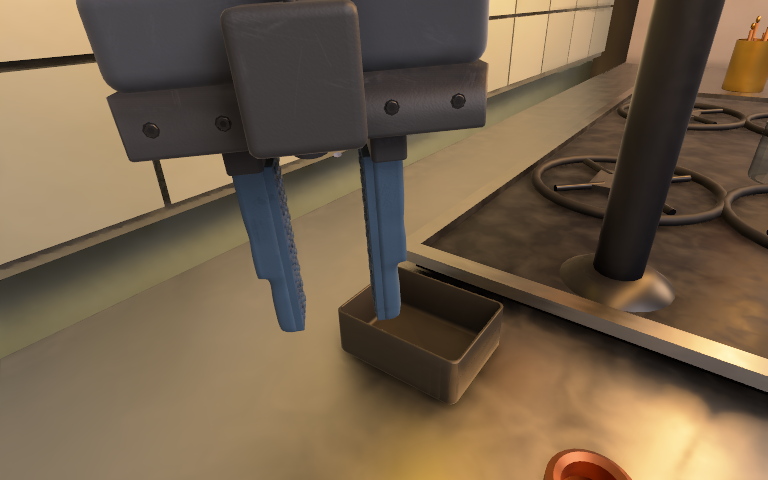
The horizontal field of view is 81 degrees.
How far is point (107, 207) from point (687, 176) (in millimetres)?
886

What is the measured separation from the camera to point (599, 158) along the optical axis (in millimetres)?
862

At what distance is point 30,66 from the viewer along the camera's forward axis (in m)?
0.483

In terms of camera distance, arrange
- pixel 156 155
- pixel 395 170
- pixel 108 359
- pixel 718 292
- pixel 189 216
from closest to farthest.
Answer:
pixel 156 155, pixel 395 170, pixel 108 359, pixel 718 292, pixel 189 216

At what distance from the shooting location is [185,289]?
1.806 feet

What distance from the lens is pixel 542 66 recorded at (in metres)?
1.612

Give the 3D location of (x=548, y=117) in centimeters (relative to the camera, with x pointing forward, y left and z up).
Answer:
(128.1, -47.2, 35.1)

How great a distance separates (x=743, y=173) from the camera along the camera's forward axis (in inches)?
31.45

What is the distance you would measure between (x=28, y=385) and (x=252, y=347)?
0.203 meters

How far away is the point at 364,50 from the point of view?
12.6cm

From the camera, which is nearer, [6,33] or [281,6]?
[281,6]

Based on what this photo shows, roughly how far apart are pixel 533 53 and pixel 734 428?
1.416 metres

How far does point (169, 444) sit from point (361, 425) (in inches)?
6.04

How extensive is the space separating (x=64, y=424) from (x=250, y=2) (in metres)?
0.411

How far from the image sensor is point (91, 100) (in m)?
0.521

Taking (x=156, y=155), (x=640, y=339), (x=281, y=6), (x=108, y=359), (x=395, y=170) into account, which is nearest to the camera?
(x=281, y=6)

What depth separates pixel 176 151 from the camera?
0.441 feet

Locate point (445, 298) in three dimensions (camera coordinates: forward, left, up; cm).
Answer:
(46.7, -6.4, -6.1)

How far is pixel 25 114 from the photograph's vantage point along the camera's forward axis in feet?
1.564

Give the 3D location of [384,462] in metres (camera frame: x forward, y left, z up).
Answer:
(0.338, 0.000, -0.169)

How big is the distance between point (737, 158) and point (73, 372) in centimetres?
111.9

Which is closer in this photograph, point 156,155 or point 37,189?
point 156,155

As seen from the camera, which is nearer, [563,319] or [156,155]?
[156,155]
